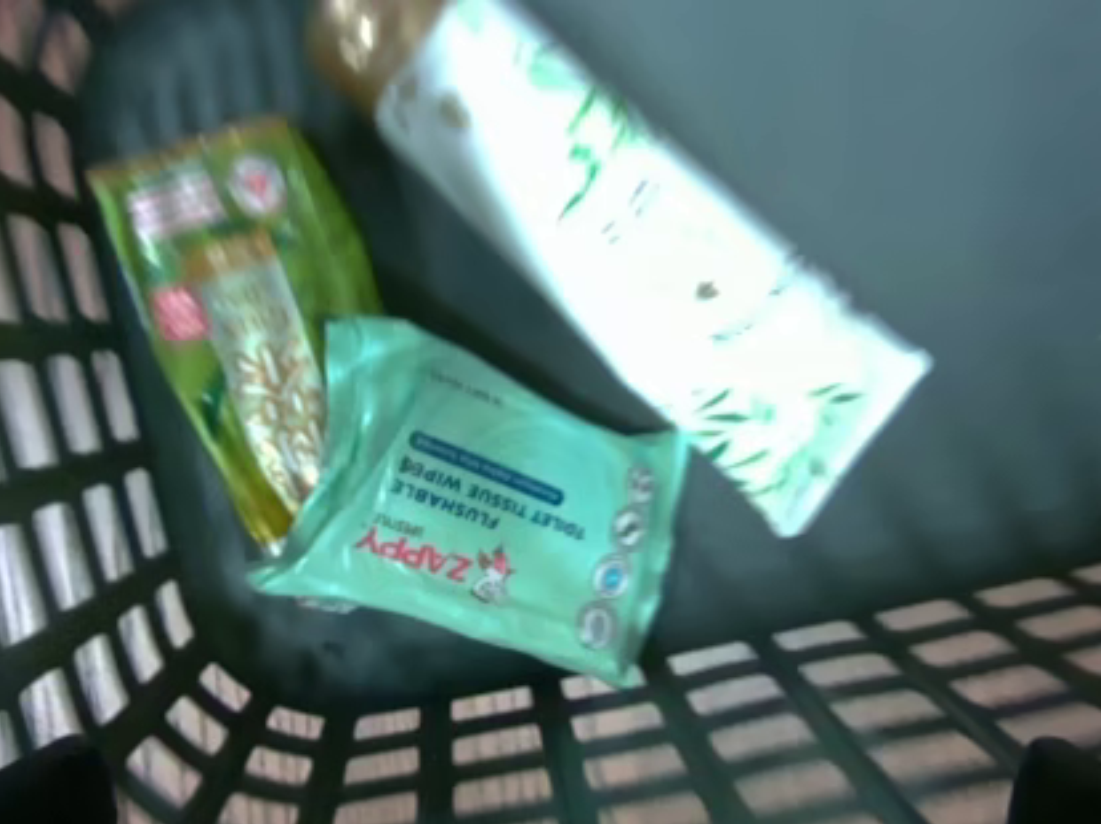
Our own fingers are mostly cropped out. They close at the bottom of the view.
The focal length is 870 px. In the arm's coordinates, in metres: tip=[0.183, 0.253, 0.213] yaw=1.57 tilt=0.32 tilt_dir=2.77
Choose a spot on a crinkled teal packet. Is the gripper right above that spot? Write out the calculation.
Crinkled teal packet: pixel (485, 516)
Where the gripper would land: (479, 514)
Gap right in the image ~ 0.002 m
Gap up in the image ~ -0.001 m
Image right, in the arm's axes = (cos(yaw), sin(yaw)) = (cos(1.57), sin(1.57)) = (0.001, 1.000)
Image up, in the arm's axes = (-sin(yaw), cos(yaw)) = (-1.000, 0.001)
Move = gap right * image right + gap up * image up = 0.002 * (0.001, 1.000) + (-0.001) * (-1.000, 0.001) = (0.001, 0.002) m
Goal = tip + move = (0.183, 0.253) + (0.001, 0.002) = (0.184, 0.255) m
Length of the move = sqrt(0.001**2 + 0.002**2) = 0.002 m
Lined up (within 0.02 m)? 0.002 < 0.02, so yes
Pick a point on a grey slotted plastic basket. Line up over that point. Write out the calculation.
Grey slotted plastic basket: pixel (745, 809)
Where the gripper would land: (479, 514)
Gap right in the image ~ 0.063 m
Gap up in the image ~ -0.064 m
Image right, in the arm's axes = (cos(yaw), sin(yaw)) = (cos(1.57), sin(1.57)) = (0.001, 1.000)
Image up, in the arm's axes = (-sin(yaw), cos(yaw)) = (-1.000, 0.001)
Move = gap right * image right + gap up * image up = 0.063 * (0.001, 1.000) + (-0.064) * (-1.000, 0.001) = (0.064, 0.063) m
Goal = tip + move = (0.183, 0.253) + (0.064, 0.063) = (0.247, 0.316) m
Length of the move = sqrt(0.064**2 + 0.063**2) = 0.090 m
Already lined up (within 0.02 m)? 0.090 >= 0.02, so no
